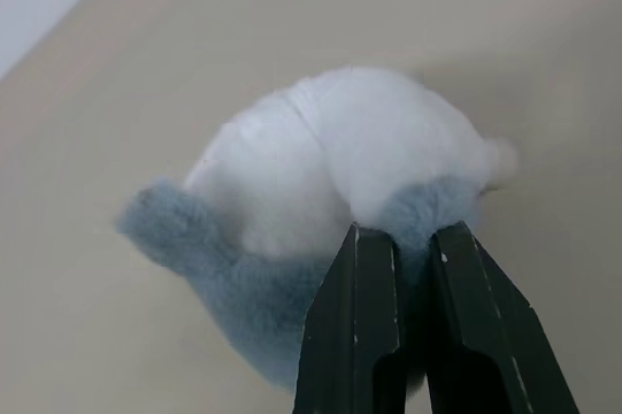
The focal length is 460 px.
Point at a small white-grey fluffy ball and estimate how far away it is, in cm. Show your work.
Pixel: (338, 155)
Edge pixels: (216, 322), (444, 99)
Apparent span = sqrt((444 - 216)^2 + (322 - 99)^2) = 319 px
True span ≈ 7.0 cm
Depth = focal length * true span / apparent span = 460 * 7.0 / 319 = 10.1 cm
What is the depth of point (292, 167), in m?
0.101
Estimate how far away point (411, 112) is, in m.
0.091
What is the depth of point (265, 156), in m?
0.104
